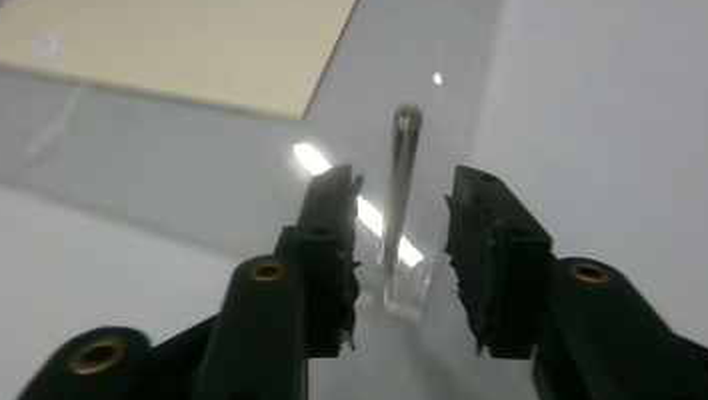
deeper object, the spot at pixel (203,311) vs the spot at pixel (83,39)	The spot at pixel (83,39)
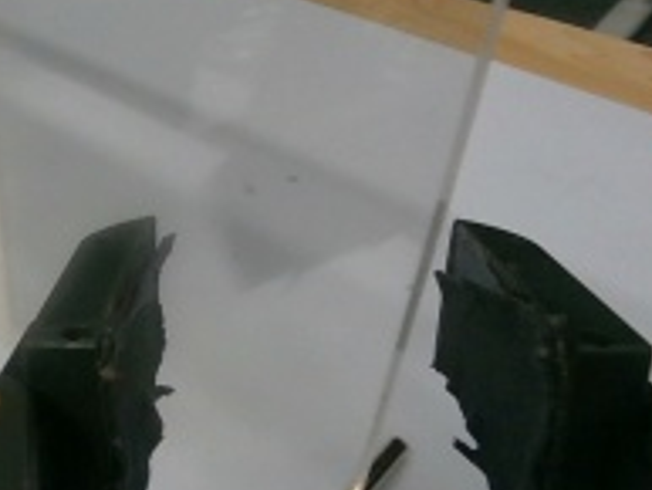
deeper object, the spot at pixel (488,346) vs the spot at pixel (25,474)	The spot at pixel (488,346)
